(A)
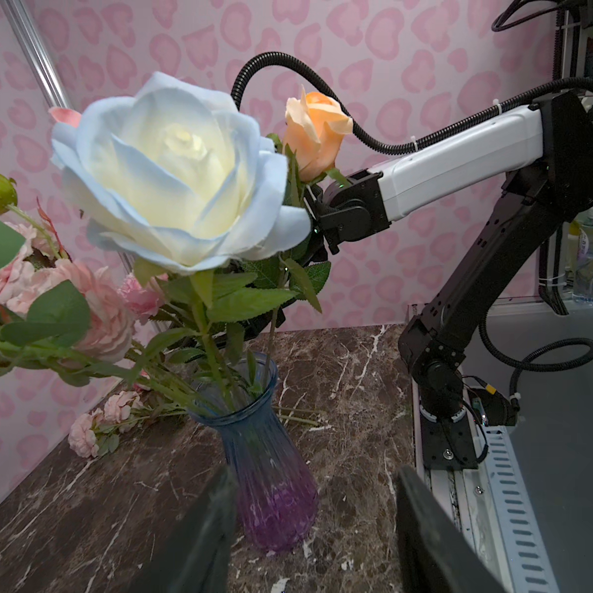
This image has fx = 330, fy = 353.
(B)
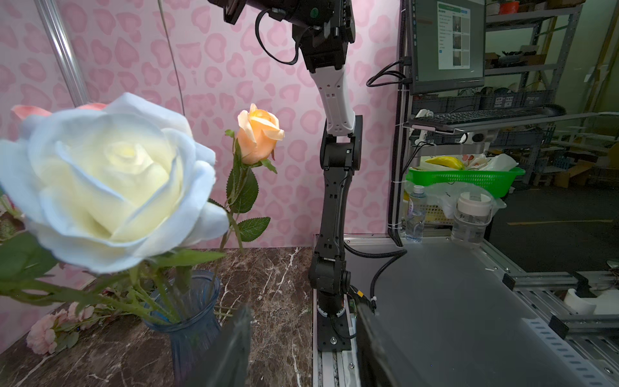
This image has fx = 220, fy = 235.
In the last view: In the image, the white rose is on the left.
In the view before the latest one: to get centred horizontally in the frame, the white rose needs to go right.
